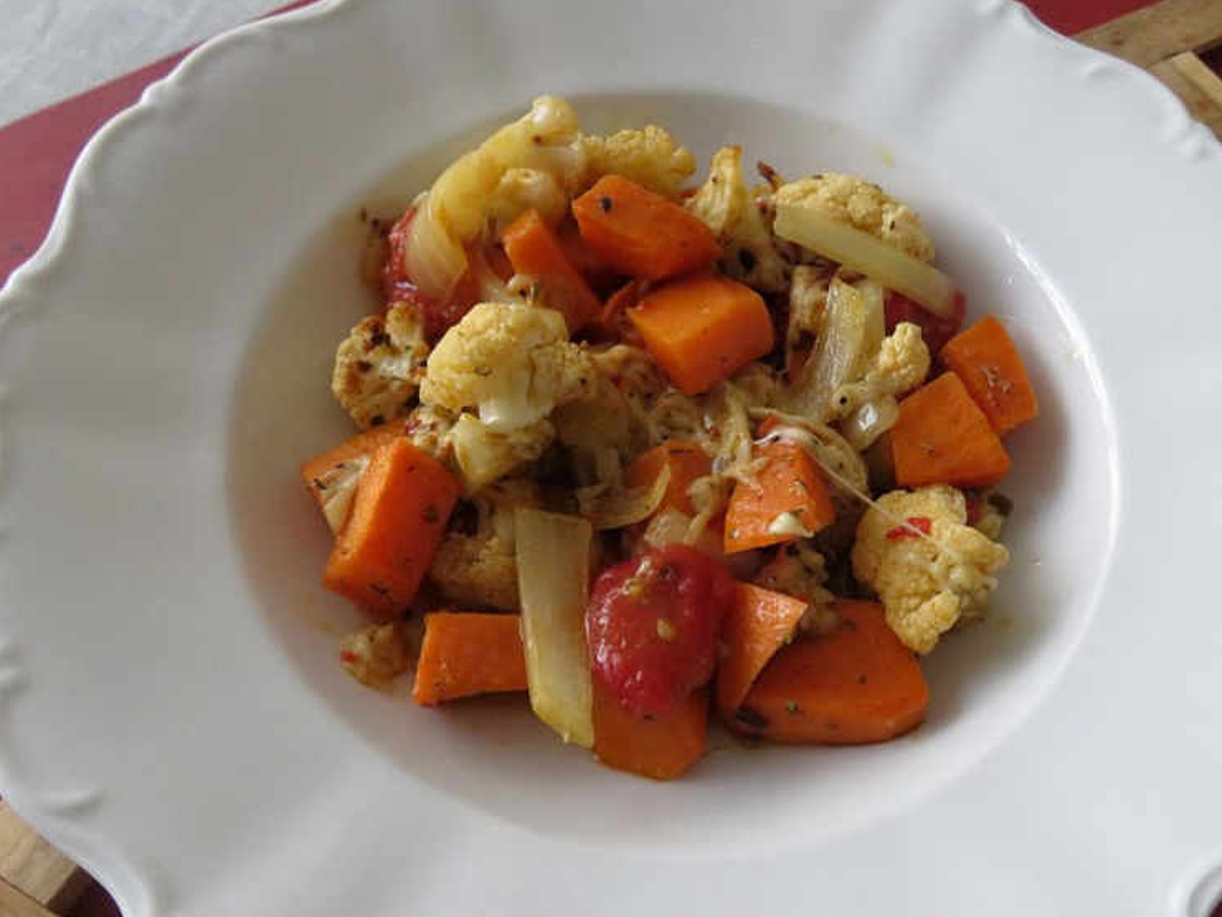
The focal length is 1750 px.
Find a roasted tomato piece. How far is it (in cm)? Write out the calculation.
Pixel: (658, 627)
Endpoints: (623, 706), (691, 547)
Size in pixels = √((691 − 623)² + (706 − 547)²) = 173 px
Actual size ≈ 2.8 cm
Depth = focal length × actual size / size in pixels = 1750 × 2.8 / 173 = 28.3 cm
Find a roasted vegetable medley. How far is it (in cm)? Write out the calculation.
Pixel: (663, 445)
Endpoints: (336, 380), (1004, 514)
Size in pixels = √((1004 − 336)² + (514 − 380)²) = 681 px
Actual size ≈ 12.0 cm
Depth = focal length × actual size / size in pixels = 1750 × 12.0 / 681 = 30.8 cm
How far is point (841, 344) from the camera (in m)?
0.316
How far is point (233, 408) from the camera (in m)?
0.299
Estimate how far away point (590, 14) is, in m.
0.338
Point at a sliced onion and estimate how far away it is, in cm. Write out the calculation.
Pixel: (555, 618)
Endpoints: (547, 513), (568, 742)
Size in pixels = √((568 − 547)² + (742 − 513)²) = 230 px
Actual size ≈ 3.9 cm
Depth = focal length × actual size / size in pixels = 1750 × 3.9 / 230 = 29.7 cm
